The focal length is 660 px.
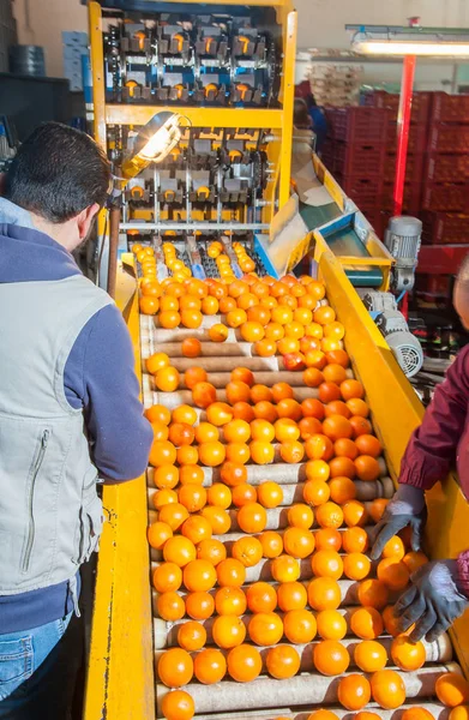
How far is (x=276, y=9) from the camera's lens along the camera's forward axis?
572 centimetres

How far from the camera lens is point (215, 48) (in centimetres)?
572

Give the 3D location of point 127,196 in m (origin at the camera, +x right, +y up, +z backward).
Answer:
(-0.99, 1.51, -6.05)

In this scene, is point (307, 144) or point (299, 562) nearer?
point (299, 562)

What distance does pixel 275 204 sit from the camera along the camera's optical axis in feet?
19.7

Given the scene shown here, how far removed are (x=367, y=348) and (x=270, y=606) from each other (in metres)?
1.29

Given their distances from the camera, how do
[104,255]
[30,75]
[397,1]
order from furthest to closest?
[397,1] > [30,75] > [104,255]

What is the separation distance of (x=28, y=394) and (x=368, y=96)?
940cm

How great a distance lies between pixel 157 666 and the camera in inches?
78.0

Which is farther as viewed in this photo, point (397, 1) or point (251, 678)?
point (397, 1)

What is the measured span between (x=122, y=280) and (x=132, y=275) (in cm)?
28

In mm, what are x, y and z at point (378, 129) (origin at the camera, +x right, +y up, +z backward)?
(1907, 3060, -8695)

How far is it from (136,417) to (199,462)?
97cm

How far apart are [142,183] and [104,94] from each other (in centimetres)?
82

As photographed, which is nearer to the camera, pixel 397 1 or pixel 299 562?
pixel 299 562

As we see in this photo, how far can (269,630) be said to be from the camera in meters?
2.03

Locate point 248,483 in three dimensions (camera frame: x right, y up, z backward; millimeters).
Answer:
(56, -482, -2574)

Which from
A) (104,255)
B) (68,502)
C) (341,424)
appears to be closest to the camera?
(68,502)

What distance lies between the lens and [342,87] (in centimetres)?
1368

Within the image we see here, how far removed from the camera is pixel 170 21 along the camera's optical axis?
19.9 ft

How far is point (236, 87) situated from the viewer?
5840 mm

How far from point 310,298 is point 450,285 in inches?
168

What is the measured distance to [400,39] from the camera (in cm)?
450
